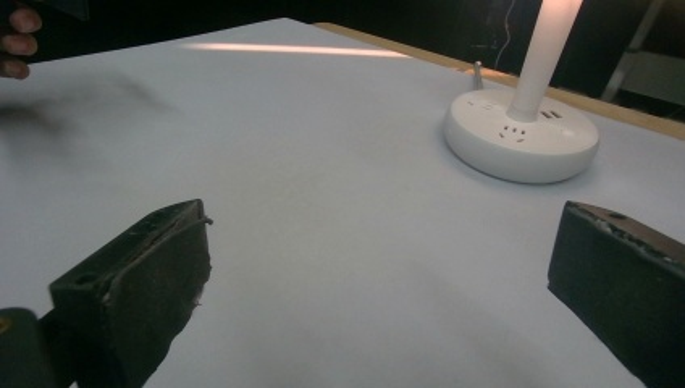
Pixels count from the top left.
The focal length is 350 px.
**Question:** Looking at this photo, what's the depth of the spot at [356, 228]?
(A) 105 mm
(B) 487 mm
(C) 226 mm
**Answer:** C

**Question:** Next, the distance between the spot at [41, 102] and the spot at [356, 228].
(A) 93 mm
(B) 146 mm
(C) 362 mm
(D) 230 mm
**Answer:** C

**Question:** Please estimate how far the spot at [220, 63] lies from the spot at [403, 181].
(A) 322 mm
(B) 152 mm
(C) 71 mm
(D) 34 mm
**Answer:** A

**Question:** Of the two, the spot at [41, 102] and the spot at [626, 341], which one is farther back?
(A) the spot at [41, 102]
(B) the spot at [626, 341]
**Answer:** A

